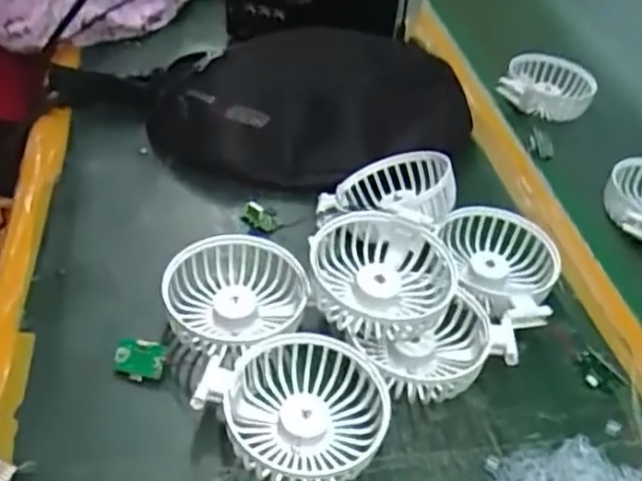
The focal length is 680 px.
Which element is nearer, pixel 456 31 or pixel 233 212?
pixel 233 212

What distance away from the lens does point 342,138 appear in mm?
582

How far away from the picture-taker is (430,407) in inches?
15.98

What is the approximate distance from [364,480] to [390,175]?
0.255 m

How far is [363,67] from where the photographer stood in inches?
22.62

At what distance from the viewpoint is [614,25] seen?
1.643 metres

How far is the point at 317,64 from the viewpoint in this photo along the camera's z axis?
0.581 m

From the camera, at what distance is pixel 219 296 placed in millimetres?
443

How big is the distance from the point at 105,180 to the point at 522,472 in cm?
39.8

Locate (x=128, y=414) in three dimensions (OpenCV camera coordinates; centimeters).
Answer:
(-11.0, 9.9, 38.5)

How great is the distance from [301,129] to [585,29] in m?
1.351

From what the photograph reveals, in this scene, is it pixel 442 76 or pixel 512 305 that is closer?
pixel 512 305

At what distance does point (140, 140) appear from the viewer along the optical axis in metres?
0.592

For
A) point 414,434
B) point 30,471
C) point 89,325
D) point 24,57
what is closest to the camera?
point 30,471

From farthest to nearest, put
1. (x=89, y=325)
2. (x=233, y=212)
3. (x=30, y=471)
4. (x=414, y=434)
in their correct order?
(x=233, y=212)
(x=89, y=325)
(x=414, y=434)
(x=30, y=471)

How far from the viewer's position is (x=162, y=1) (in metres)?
0.827

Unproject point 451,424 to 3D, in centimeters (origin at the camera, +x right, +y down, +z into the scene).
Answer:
(7.8, 11.0, 40.4)

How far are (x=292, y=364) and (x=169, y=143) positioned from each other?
0.255 meters

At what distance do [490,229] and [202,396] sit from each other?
259 millimetres

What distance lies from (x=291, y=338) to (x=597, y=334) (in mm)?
219

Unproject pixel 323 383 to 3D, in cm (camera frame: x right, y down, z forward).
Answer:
(0.1, 8.7, 40.8)

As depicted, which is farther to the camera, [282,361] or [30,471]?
[282,361]

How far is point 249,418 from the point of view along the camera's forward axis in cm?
38.9
